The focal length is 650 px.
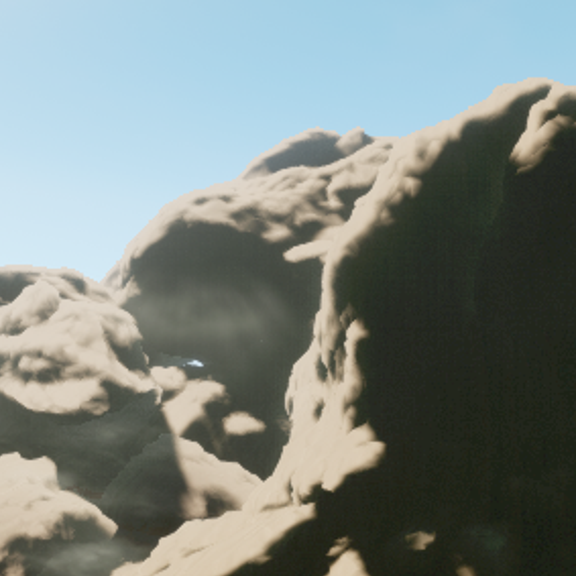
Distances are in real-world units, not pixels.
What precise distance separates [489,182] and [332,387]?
1464 centimetres

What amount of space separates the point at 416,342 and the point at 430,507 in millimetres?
7402

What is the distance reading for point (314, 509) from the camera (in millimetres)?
34930

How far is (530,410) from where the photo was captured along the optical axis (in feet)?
120

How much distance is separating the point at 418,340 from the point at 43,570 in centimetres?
4802

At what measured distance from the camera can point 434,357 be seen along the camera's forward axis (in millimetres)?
35658

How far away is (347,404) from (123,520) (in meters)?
56.2

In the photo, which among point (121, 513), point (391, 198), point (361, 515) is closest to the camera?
point (361, 515)

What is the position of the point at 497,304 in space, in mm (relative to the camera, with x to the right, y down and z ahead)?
(9634, 330, 34046)

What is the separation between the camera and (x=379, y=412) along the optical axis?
119 ft

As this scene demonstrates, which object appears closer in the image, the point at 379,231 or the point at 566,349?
the point at 566,349

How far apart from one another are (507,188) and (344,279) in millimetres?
9636

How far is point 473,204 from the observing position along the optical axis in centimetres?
3556

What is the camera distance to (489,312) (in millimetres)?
34514

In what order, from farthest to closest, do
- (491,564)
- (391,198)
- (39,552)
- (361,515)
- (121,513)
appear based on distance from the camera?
(121,513)
(39,552)
(391,198)
(361,515)
(491,564)

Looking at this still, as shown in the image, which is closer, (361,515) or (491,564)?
(491,564)

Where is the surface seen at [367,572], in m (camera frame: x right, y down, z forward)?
(2.99, 11.87, 32.23)

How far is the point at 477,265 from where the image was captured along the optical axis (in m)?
33.2

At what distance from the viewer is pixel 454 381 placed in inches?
1409

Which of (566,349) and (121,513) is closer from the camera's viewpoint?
(566,349)

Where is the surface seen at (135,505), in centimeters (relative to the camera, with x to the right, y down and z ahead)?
(-1933, 2569, 8376)

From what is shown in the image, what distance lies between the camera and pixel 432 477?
114ft

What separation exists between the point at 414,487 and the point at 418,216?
13.0m
